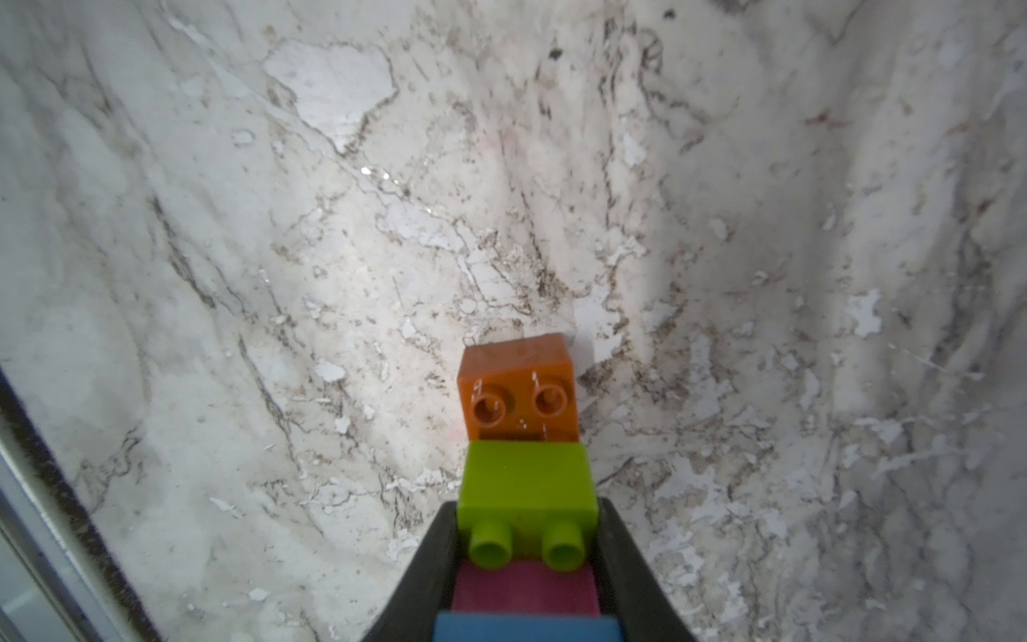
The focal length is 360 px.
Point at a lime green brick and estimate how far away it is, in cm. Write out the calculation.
Location: (529, 506)
Endpoints: (458, 503), (597, 507)
Span in pixels = sqrt((597 - 458)**2 + (507 - 503)**2) = 139 px
True span ~ 3.2 cm
Distance = focal length * true span / span in pixels = 360 * 3.2 / 139 = 8.3 cm
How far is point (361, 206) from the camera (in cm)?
10.0
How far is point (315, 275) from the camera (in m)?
0.106
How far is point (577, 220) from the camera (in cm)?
10.3
